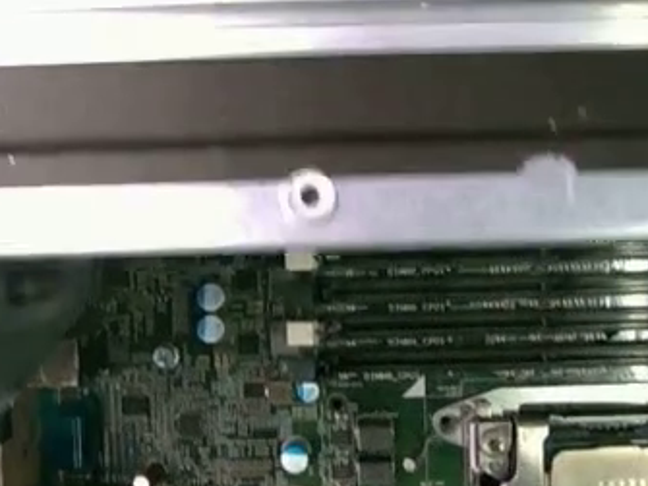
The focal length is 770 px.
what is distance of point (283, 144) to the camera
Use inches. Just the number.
2.9
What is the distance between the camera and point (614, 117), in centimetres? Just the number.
7.3
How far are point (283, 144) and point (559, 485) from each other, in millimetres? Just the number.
178
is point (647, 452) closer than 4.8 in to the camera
no
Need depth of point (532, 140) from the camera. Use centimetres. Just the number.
7.4
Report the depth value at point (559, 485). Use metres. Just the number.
0.217
